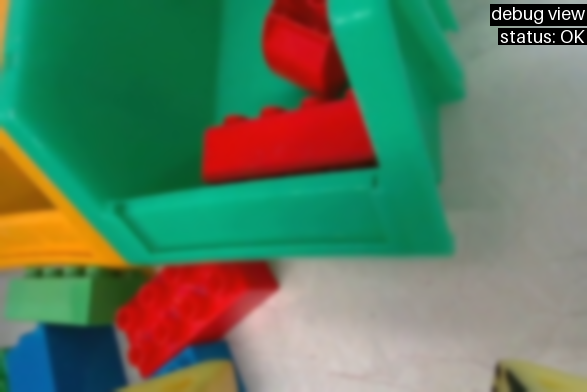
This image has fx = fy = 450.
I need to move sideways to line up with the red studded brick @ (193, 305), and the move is 6.1 cm to the left.
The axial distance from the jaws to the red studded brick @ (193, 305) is 6.2 cm.
